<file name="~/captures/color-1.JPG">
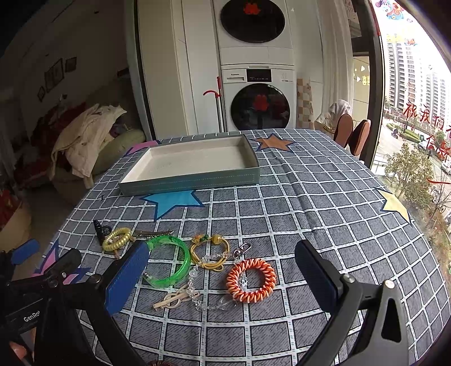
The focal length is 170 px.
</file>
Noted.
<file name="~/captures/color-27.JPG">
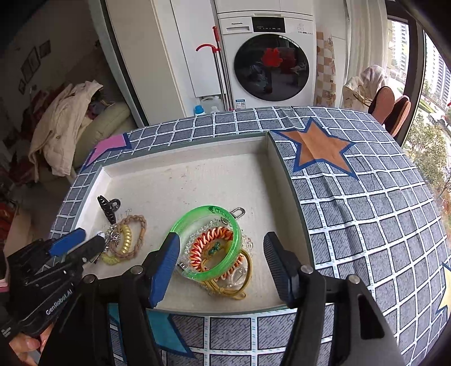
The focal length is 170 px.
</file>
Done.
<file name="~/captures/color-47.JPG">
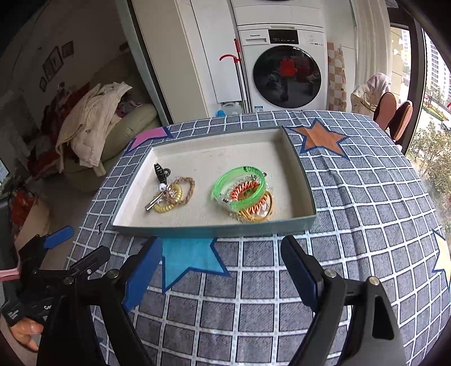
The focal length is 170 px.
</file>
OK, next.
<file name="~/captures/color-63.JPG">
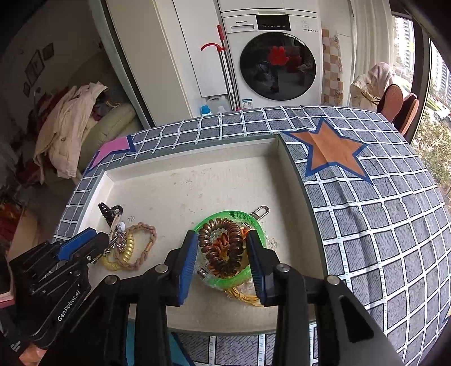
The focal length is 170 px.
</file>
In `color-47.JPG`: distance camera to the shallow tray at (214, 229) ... 200 mm
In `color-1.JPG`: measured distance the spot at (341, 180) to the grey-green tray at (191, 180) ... 316 mm
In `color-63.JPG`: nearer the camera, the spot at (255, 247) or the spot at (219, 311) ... the spot at (255, 247)
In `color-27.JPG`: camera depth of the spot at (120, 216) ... 217 mm
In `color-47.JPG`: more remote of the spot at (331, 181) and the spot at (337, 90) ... the spot at (337, 90)
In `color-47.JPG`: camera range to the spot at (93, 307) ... 171 mm
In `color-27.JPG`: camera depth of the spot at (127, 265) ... 169 mm
